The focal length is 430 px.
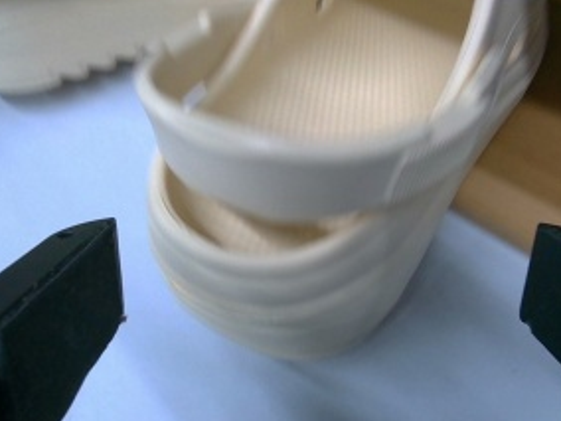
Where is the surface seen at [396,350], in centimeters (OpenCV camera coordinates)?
(4.2, 5.1, 15.6)

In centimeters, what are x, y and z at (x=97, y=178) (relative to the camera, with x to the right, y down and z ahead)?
(-9.2, -1.6, 21.5)

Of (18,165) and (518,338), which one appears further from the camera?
(18,165)

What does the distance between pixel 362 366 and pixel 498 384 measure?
46mm

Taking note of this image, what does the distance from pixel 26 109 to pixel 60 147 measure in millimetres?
44

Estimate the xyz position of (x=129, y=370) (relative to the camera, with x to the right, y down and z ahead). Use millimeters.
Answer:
(-57, 60, 162)

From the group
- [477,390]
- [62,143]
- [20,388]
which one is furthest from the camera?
[62,143]

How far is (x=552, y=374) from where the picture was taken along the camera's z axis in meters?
0.147

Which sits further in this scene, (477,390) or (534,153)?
(534,153)

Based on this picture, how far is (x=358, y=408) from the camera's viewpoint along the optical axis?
0.485ft

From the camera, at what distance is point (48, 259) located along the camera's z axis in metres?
0.074

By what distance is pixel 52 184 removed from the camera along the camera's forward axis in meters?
0.216

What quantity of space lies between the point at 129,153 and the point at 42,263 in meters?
0.160

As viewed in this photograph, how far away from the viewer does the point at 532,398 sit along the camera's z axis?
0.470 feet

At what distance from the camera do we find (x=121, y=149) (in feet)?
0.736

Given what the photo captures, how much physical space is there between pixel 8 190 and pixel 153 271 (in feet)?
0.320

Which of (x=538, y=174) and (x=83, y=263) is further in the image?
(x=538, y=174)

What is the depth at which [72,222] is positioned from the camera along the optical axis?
0.662 ft

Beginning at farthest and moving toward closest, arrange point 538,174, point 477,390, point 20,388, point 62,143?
point 62,143
point 538,174
point 477,390
point 20,388

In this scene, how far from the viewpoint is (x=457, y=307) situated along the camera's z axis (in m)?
0.162

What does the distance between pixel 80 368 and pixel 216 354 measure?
9.1 centimetres

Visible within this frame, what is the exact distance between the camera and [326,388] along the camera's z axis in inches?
5.98

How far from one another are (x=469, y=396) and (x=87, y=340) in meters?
0.126
